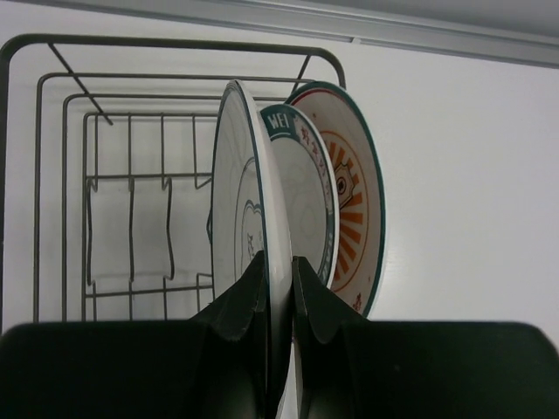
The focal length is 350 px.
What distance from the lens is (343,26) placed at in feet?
1.36

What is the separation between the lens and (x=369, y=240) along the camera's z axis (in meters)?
0.20

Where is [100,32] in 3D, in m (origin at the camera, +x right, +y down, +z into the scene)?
(-0.195, -0.190, 0.357)

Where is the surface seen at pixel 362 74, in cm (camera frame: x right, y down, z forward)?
(9.3, -16.7, 41.1)

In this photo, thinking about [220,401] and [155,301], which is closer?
[220,401]

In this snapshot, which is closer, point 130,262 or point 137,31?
point 130,262

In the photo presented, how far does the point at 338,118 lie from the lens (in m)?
0.22

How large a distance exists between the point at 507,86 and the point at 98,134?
0.50 meters

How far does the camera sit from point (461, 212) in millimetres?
413

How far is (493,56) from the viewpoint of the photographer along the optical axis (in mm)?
453

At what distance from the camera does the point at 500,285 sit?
1.351 feet

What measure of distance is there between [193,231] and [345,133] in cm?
20.2

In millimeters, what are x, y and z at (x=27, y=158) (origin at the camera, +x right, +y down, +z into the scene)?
(-251, -54, 330)

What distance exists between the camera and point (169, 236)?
0.34 m

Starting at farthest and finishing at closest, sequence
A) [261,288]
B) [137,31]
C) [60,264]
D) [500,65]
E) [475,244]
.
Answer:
[500,65], [475,244], [137,31], [60,264], [261,288]

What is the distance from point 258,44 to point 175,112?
0.463 ft

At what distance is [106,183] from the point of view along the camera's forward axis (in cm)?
34.0

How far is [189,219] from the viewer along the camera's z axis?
35.1cm

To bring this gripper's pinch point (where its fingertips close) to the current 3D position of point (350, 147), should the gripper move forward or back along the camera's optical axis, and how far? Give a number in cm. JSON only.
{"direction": "forward", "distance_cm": 6.2}

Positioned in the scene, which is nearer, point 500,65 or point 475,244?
point 475,244

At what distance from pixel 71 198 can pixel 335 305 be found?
0.33 metres

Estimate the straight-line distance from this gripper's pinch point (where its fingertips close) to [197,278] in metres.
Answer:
0.22

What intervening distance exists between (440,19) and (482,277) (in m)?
0.33

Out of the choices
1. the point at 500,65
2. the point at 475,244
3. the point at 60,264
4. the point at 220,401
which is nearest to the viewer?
the point at 220,401

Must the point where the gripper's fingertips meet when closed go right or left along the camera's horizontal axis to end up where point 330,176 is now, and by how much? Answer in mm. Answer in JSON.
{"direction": "right", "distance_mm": 28}

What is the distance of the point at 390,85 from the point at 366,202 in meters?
0.27

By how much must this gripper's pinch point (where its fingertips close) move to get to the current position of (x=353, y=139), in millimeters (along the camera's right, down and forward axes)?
(43, -66, 56)
